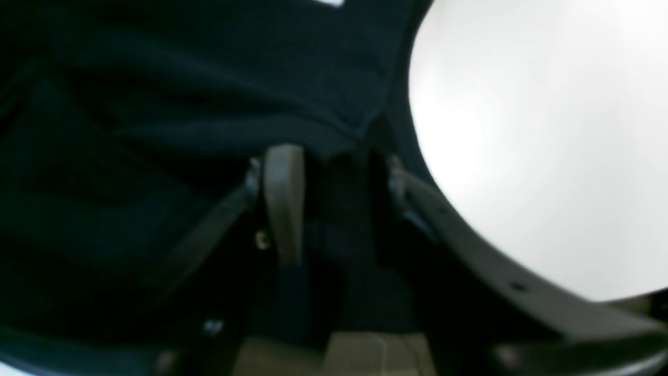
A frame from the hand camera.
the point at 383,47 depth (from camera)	14.4 cm
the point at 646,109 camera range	19.4 cm
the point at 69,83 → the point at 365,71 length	13.7 cm
